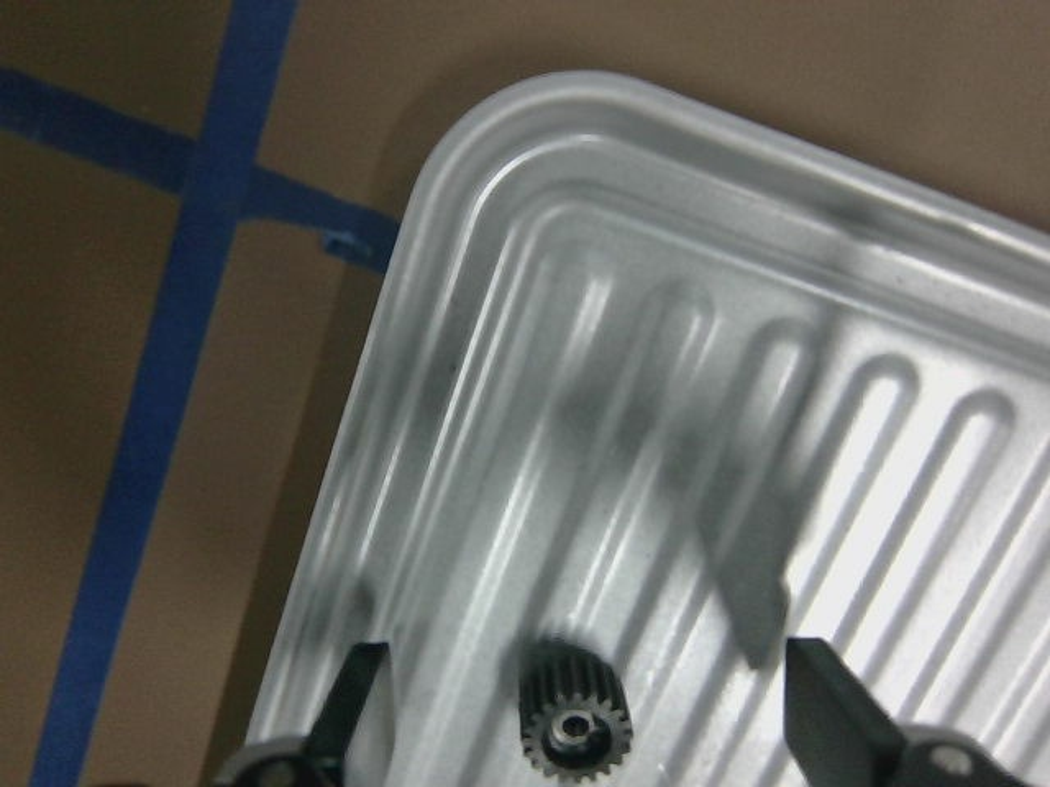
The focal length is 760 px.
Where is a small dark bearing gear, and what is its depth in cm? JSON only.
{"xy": [578, 730], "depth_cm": 14.7}
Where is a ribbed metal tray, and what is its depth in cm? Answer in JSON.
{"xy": [701, 394], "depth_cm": 13.8}
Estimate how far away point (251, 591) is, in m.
0.149
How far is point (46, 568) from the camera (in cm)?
14.7
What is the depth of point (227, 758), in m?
0.158
